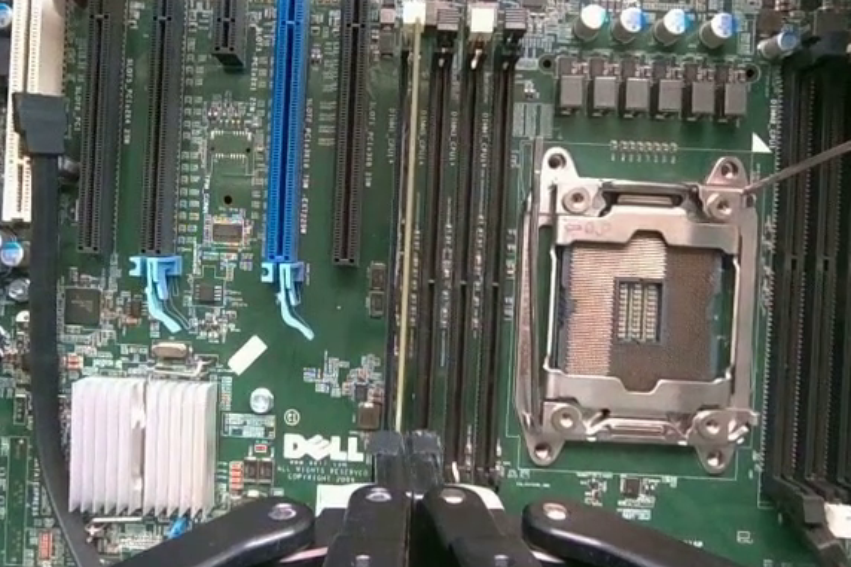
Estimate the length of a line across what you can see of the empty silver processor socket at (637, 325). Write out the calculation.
Actual size ≈ 8.3 cm
Opposite edges: (635, 442), (641, 181)
Size in the image = √((641 − 635)² + (442 − 181)²) = 261 px
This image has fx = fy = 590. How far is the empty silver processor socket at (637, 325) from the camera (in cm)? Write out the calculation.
Distance = focal length × actual size ÷ size in the image = 590 × 8.3 ÷ 261 = 18.8 cm
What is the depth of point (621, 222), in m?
0.185
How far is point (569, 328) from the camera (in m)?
0.188
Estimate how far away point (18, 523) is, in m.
0.195
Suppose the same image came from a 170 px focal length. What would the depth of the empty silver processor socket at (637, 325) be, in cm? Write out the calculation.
Distance = focal length × actual size ÷ size in the image = 170 × 8.3 ÷ 261 = 5.4 cm
